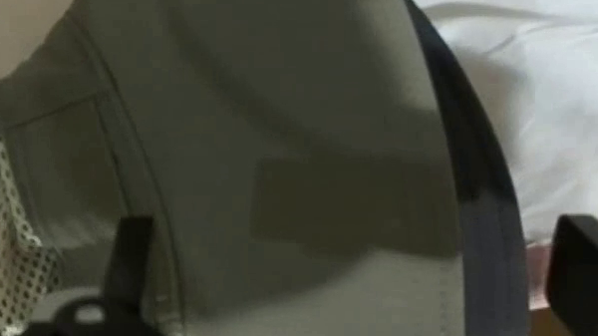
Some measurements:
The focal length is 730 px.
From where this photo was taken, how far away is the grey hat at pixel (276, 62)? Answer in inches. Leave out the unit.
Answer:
7.4
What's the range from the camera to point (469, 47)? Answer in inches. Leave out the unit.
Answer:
9.1
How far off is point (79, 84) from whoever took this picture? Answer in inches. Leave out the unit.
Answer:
7.6
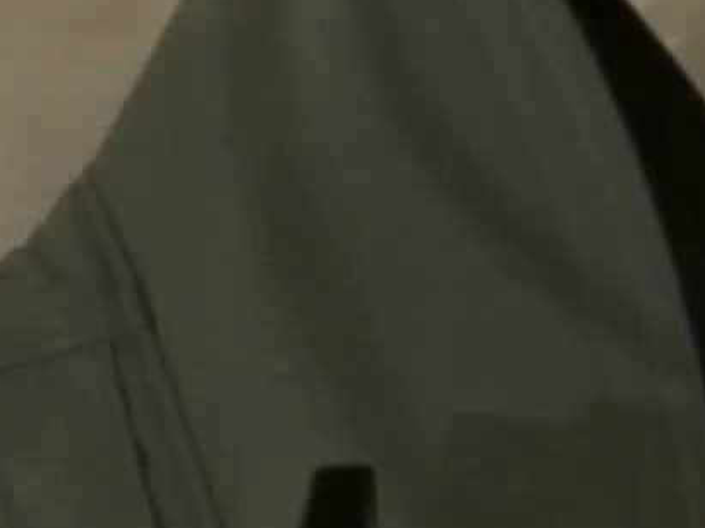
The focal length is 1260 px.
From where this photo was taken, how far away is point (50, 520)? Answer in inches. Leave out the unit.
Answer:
7.6
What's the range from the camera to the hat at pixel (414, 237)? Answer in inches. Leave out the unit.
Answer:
6.8
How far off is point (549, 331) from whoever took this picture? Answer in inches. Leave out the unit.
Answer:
6.4
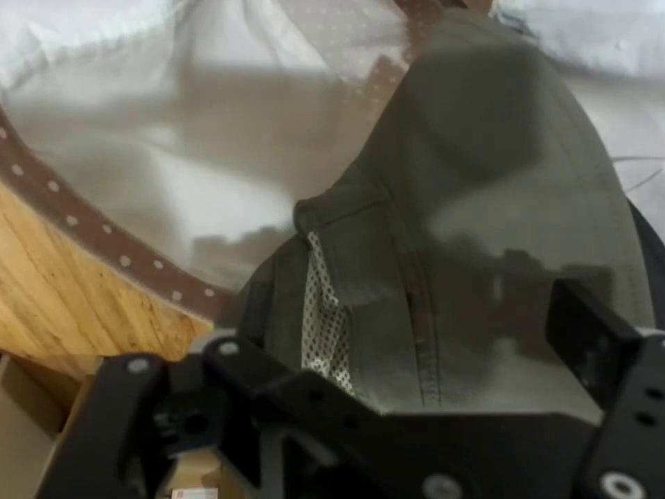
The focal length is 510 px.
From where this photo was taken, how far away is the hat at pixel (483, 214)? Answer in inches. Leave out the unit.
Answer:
7.9
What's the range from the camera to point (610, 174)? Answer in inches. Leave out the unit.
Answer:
7.3
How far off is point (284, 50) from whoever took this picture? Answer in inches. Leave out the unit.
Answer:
11.9
